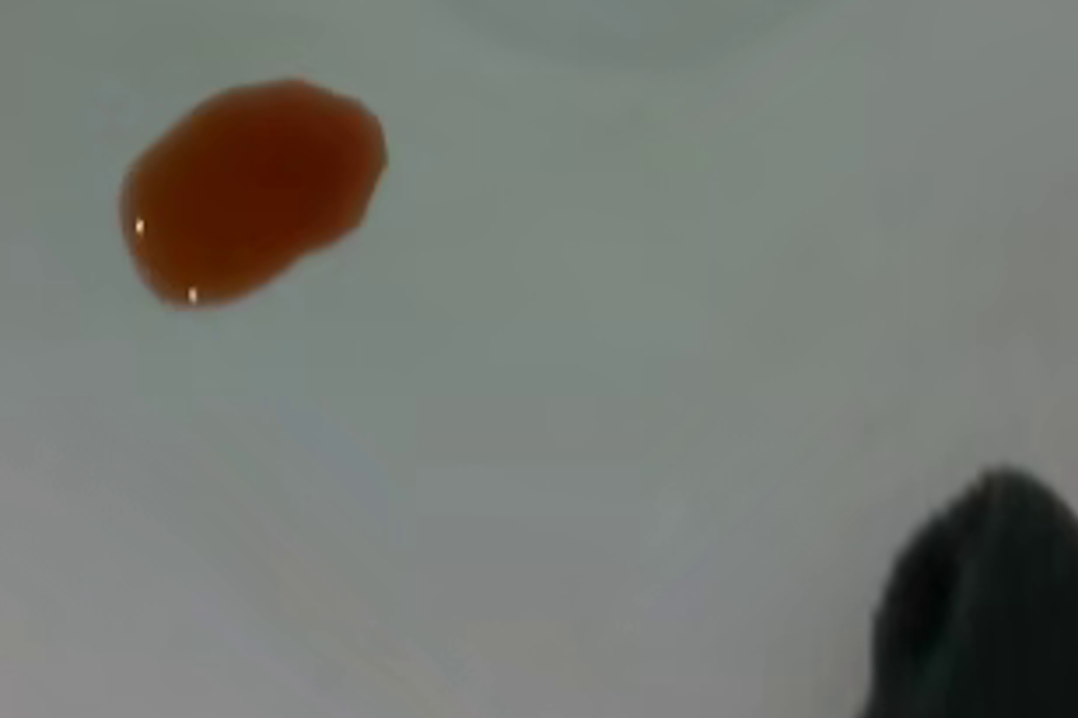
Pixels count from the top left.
What width must the gripper clear to close on the brown stain at x=257, y=183, in inches? Reply in plain English.
=> Around 1.6 in across.
the depth at the brown stain at x=257, y=183, in inches? Reply in plain English.
=> Maybe 12.1 in.
